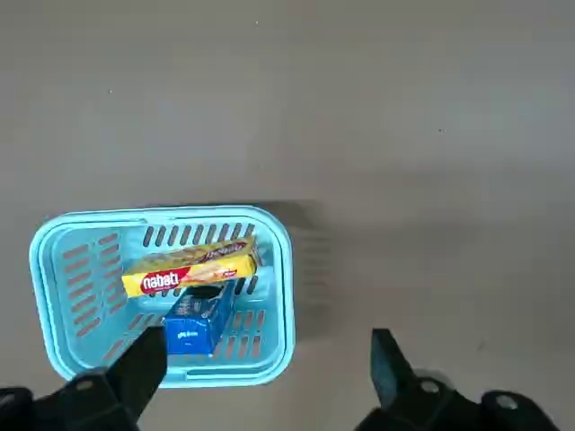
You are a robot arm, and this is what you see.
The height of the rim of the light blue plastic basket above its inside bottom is 18 cm.
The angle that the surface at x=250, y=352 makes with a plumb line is 5°.
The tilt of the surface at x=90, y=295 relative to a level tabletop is 85°.
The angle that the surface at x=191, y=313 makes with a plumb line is 3°.
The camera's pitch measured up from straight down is 10°.
